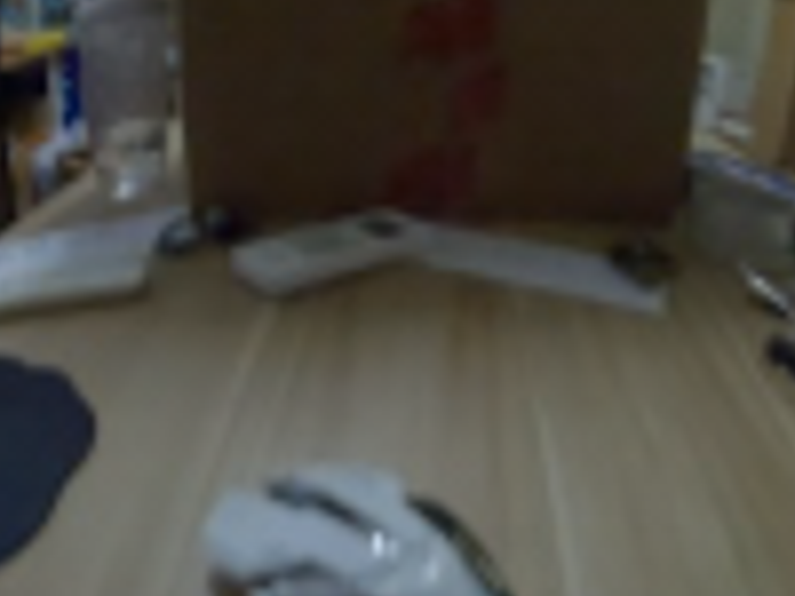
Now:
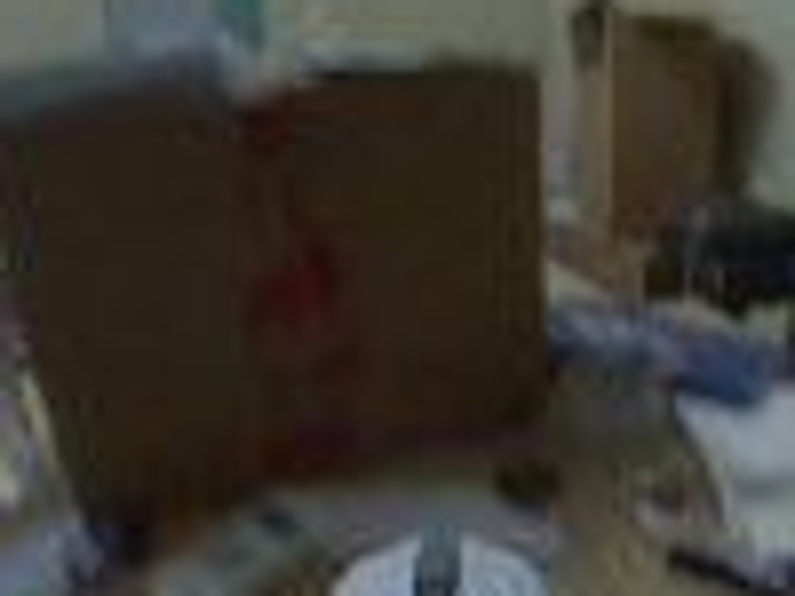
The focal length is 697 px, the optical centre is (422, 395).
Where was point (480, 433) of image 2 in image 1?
[606, 218]
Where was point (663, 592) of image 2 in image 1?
[757, 376]
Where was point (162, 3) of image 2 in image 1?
out of view
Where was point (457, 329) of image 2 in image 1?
[602, 102]
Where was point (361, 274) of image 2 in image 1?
[518, 20]
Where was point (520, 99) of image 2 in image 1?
out of view
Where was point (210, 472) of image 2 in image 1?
[327, 181]
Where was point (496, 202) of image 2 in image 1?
out of view
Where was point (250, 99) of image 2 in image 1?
out of view
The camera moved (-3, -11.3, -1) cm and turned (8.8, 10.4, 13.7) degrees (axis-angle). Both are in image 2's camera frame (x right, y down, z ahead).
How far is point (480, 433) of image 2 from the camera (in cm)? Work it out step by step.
Match in image 1: (606, 218)
Lens distortion: too large to triangulate
Estimated depth ≈ 60.3 cm
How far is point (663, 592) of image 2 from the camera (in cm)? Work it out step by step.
Match in image 1: (757, 376)
Lens distortion: too large to triangulate
Estimated depth ≈ 40.6 cm
